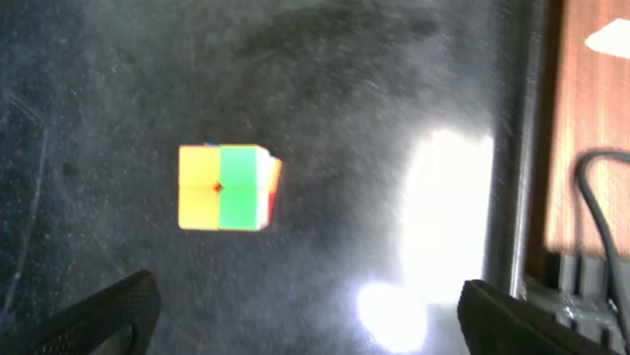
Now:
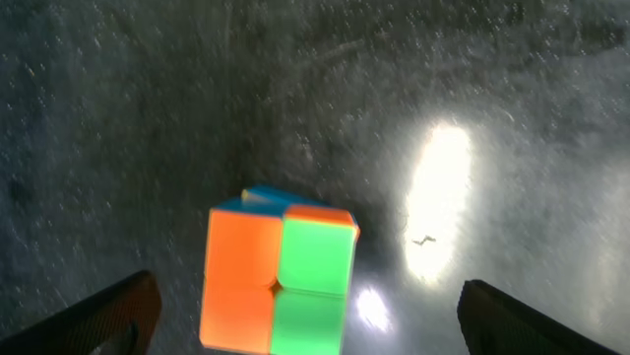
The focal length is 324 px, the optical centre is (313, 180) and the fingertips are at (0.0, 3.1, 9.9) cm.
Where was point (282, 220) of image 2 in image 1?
[218, 147]
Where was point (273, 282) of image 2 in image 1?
[216, 183]
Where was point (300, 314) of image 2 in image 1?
[233, 200]
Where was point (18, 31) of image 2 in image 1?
[65, 69]
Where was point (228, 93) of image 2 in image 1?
[196, 91]
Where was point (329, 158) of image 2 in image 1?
[262, 125]
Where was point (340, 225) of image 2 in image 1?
[250, 146]
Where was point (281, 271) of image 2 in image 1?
[220, 177]
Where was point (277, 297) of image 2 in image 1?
[219, 193]
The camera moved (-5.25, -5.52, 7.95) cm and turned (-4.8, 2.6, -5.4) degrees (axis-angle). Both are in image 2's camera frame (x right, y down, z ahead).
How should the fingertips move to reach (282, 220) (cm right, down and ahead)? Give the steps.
In image 1: (218, 147)
Lens distortion: small
Without the rotation = (218, 147) rotated by (4.8, -2.6, 5.4) degrees = (205, 109)
Shift in y = 109 − 220 = -111 px
Pixels from centre = 109 − 180 = -71 px
Depth = (focal length × move down − pixels from centre × move ahead) ÷ shift = (324 × (-5.52) − (-71) × 7.95) ÷ (-111) = (-1788.48 − (-564.45)) ÷ (-111) = -1224.03 ÷ (-111) = 11.0 cm
Right of the camera = (x − centre x) × depth ÷ focal length = (282 − 313) × 11.0 ÷ 324 = -1.1 cm
Down from the camera = (y − centre y) × depth ÷ focal length = (220 − 180) × 11.0 ÷ 324 = 1.4 cm
Offset = (right, down, depth) − fingertips = (-1.1, 1.4, 11.0) − (0.0, 3.1, 9.9) = (-1.1, -1.7, 1.1) cm
Would closing now pinch that exact spot? no
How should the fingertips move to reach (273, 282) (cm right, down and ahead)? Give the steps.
In image 1: (216, 183)
Lens distortion: small
Without the rotation = (216, 183) rotated by (4.8, -2.6, 5.4) degrees = (201, 146)
Shift in y = 146 − 282 = -136 px
Pixels from centre = 146 − 180 = -34 px
Depth = (focal length × move down − pixels from centre × move ahead) ÷ shift = (324 × (-5.52) − (-34) × 7.95) ÷ (-136) = (-1788.48 − (-270.3)) ÷ (-136) = -1518.18 ÷ (-136) = 11.2 cm
Right of the camera = (x − centre x) × depth ÷ focal length = (273 − 313) × 11.2 ÷ 324 = -1.4 cm
Down from the camera = (y − centre y) × depth ÷ focal length = (282 − 180) × 11.2 ÷ 324 = 3.5 cm
Offset = (right, down, depth) − fingertips = (-1.4, 3.5, 11.2) − (0.0, 3.1, 9.9) = (-1.4, 0.4, 1.3) cm
Would closing now pinch that exact spot? maybe
